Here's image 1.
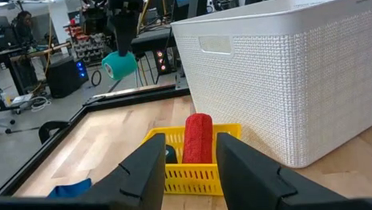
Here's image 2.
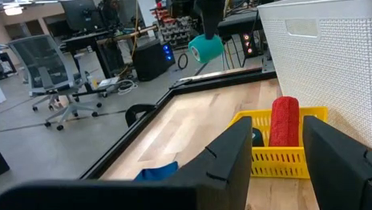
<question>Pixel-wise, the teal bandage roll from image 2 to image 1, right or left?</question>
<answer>Left</answer>
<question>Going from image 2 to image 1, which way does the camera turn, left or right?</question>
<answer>Right</answer>
